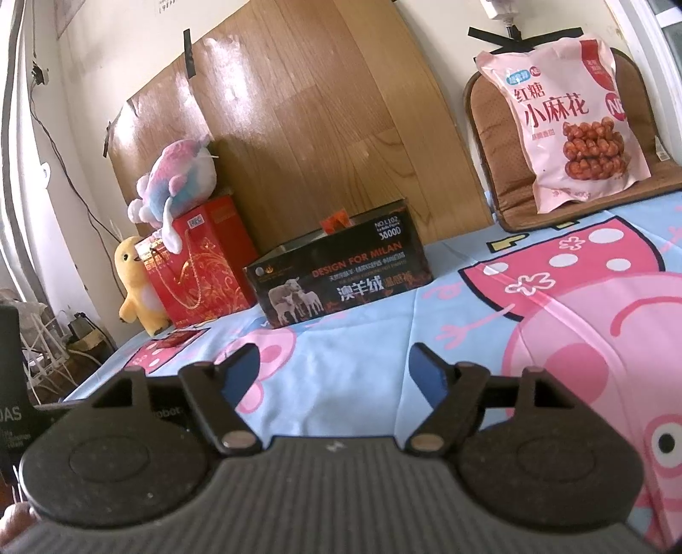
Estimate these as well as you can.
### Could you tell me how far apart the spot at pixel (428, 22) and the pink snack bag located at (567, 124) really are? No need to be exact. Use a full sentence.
The vector from the spot at pixel (428, 22) to the pink snack bag located at (567, 124) has a length of 0.27 m.

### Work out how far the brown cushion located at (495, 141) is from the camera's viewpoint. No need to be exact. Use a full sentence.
From where the picture was taken, the brown cushion located at (495, 141) is about 0.41 m away.

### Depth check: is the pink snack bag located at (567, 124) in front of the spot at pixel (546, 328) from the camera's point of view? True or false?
False

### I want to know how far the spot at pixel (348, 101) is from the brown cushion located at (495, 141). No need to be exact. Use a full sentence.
Between the spot at pixel (348, 101) and the brown cushion located at (495, 141), the distance is 0.24 m.

